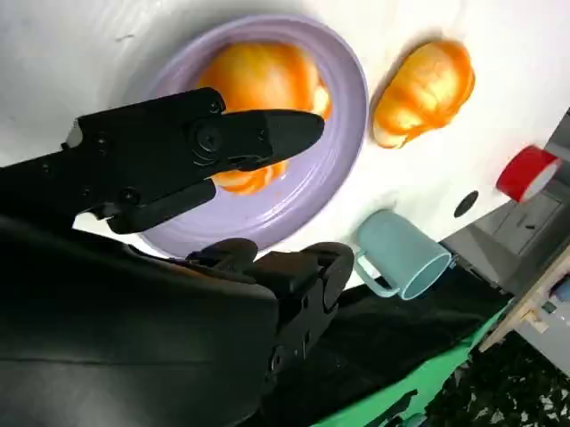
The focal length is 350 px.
Input: What's the difference between how far pixel (398, 164) is and how far the plate near (352, 133) is from the camera? Give it in cm. Round it.
Output: 11 centimeters.
Input: what is distance of pixel (470, 382) to the camera
Give it in cm. Round it.
Output: 324 centimeters.
Input: How far does pixel (318, 157) lie from the point of view of this shot? Give it in cm. Round it.
Output: 31 centimeters.
